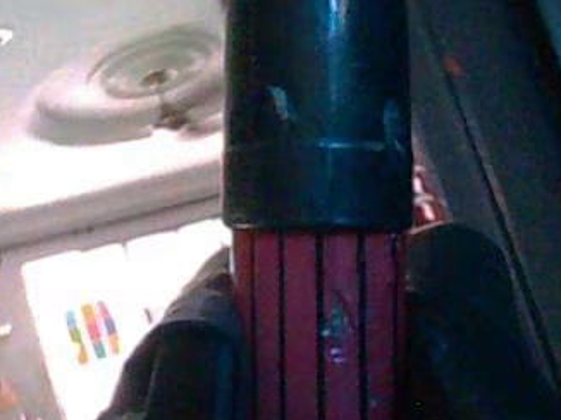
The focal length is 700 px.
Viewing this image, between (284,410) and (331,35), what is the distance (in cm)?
4.2

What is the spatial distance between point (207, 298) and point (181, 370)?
13 mm

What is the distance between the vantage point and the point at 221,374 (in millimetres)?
69

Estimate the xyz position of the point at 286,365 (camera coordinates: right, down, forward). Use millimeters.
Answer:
(1, 17, 77)

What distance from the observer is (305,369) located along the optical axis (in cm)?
7.6

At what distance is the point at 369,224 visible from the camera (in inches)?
3.04

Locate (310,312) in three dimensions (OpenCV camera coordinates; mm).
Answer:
(3, 11, 77)

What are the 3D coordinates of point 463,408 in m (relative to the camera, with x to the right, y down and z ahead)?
(0.017, 0.018, 0.063)

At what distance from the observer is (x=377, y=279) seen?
7.8 centimetres

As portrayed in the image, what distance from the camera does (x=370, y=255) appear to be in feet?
0.256

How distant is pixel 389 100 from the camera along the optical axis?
0.266 ft

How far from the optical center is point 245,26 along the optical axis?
83 millimetres

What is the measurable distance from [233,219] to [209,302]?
0.011 m

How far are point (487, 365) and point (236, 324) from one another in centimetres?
2.7

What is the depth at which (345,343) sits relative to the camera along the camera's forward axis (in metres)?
0.076

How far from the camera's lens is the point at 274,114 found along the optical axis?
79 millimetres
